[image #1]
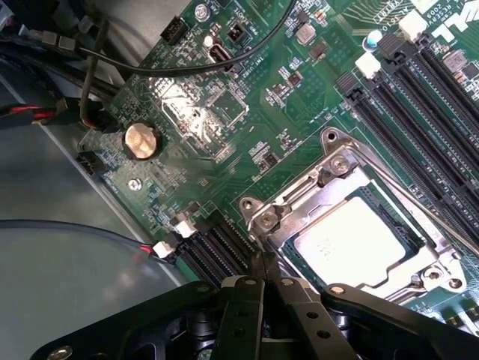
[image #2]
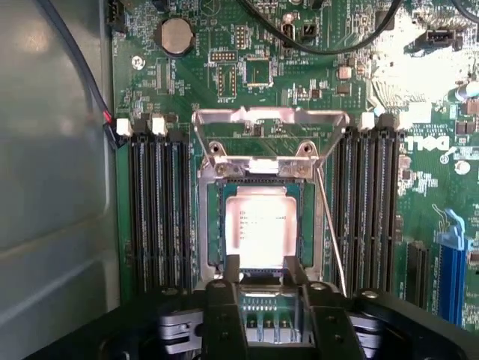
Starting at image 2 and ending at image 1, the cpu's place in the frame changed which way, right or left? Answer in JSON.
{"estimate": "right"}
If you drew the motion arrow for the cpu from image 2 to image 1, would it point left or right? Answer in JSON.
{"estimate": "right"}
